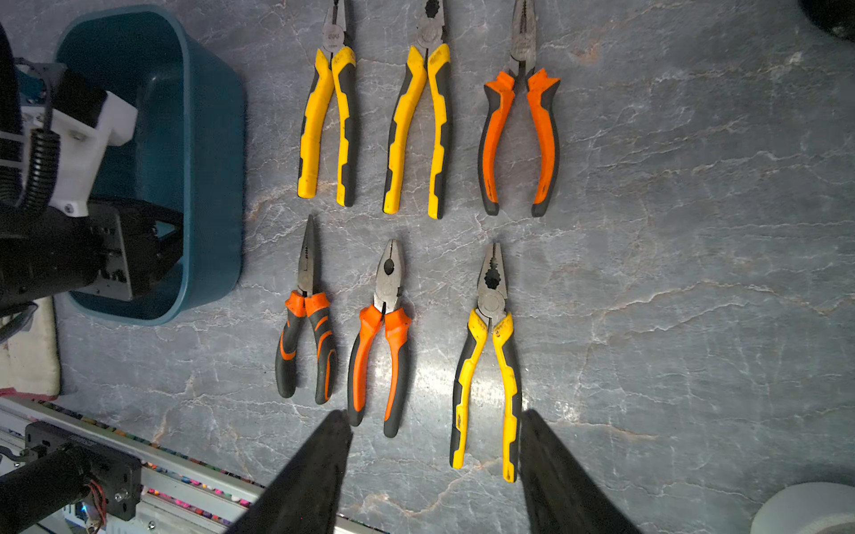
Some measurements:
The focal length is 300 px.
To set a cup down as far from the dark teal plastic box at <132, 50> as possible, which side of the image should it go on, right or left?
right
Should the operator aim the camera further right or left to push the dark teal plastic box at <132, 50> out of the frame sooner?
right
